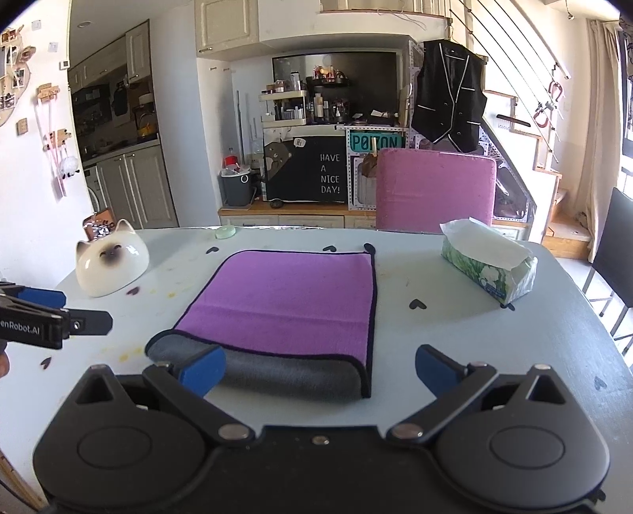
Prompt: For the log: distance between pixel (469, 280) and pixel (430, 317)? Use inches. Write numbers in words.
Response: five inches

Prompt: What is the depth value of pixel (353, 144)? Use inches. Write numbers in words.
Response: sixty-nine inches

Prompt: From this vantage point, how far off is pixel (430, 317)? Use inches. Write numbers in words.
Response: sixteen inches

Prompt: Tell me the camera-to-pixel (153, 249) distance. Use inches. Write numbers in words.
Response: twenty-five inches

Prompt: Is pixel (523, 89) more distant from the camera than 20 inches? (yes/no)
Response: yes

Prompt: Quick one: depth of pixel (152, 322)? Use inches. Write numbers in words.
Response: sixteen inches

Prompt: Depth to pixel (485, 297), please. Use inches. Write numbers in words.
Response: seventeen inches

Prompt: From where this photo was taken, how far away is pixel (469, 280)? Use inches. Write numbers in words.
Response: nineteen inches

